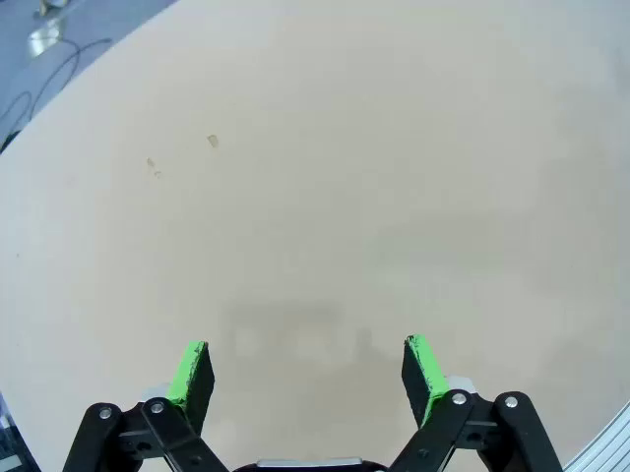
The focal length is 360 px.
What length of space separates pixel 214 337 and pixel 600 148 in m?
0.363

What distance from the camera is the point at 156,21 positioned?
0.295 meters

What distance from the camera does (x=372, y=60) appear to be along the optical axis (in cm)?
26.4

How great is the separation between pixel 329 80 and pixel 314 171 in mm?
80

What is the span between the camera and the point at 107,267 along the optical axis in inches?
10.40

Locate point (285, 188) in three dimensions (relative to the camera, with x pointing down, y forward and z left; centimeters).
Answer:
(-4.1, 25.9, 1.6)

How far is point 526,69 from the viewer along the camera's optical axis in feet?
0.811

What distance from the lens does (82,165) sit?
280mm

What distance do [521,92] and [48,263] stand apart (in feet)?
1.464

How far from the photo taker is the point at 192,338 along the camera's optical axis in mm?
250

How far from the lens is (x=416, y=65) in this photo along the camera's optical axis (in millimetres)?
259

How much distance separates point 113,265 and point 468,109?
0.313 m

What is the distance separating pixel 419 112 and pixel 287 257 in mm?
151

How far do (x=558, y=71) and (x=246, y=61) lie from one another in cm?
28.5

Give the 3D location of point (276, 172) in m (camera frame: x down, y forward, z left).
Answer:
(-0.053, 0.261, 0.023)

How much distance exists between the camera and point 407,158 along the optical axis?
0.833 feet

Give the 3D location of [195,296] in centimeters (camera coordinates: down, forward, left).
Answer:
(3.9, 25.4, 8.3)

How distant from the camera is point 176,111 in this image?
10.91 inches
